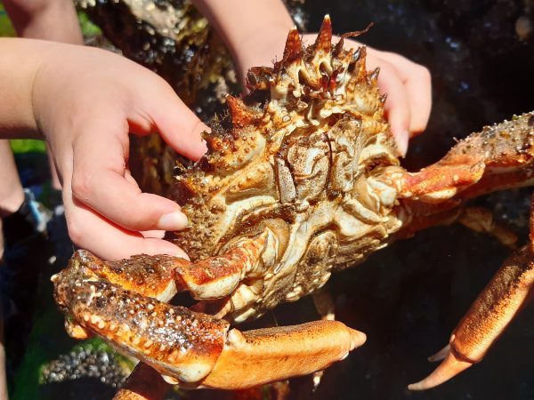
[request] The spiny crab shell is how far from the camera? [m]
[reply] 0.314
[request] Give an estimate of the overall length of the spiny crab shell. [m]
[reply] 0.125
